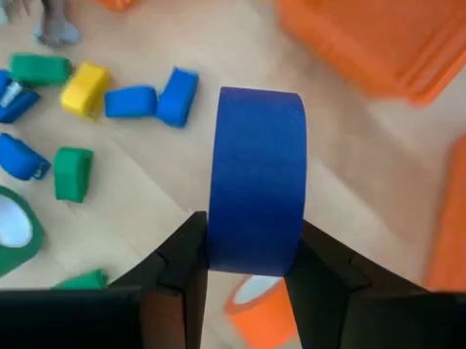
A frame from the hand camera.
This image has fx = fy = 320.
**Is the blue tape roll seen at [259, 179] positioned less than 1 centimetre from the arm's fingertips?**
no

